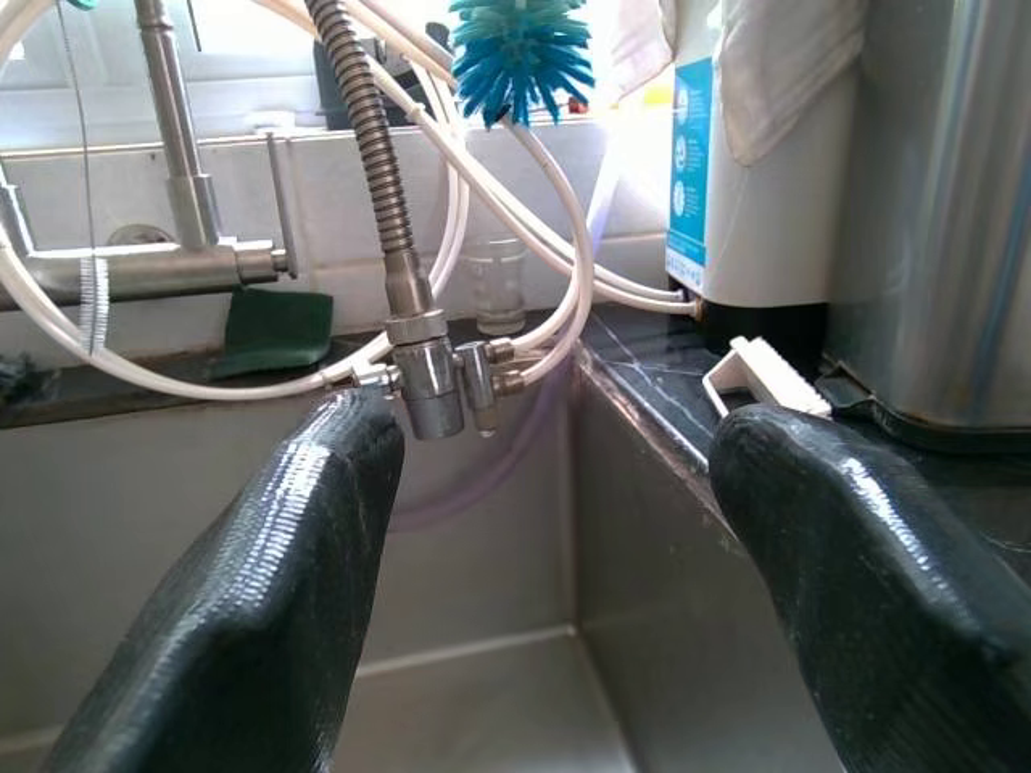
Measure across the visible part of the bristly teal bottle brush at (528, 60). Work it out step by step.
True size ≈ 5.1 cm
Edge pixels: (454, 64), (586, 58)
Size in pixels = √((586 − 454)² + (64 − 58)²) = 132 px
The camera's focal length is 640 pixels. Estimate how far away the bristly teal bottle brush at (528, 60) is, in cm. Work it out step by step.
Depth = focal length × true size / size in pixels = 640 × 5.1 / 132 = 24.7 cm
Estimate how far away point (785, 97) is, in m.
0.276
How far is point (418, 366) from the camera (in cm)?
25.4
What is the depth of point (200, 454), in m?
0.373
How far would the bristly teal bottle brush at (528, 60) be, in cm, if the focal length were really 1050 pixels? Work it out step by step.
Depth = focal length × true size / size in pixels = 1050 × 5.1 / 132 = 40.6 cm
